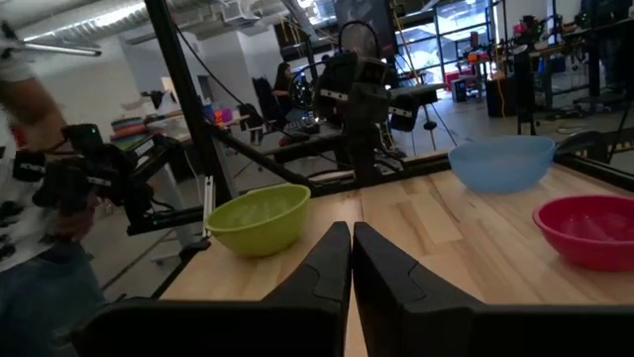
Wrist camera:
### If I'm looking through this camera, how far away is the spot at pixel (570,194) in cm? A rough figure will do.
50

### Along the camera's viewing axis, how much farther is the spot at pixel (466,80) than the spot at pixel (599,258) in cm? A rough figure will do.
420

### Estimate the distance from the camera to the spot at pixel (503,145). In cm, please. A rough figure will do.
62

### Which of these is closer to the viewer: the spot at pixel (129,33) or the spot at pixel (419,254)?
spot at pixel (419,254)

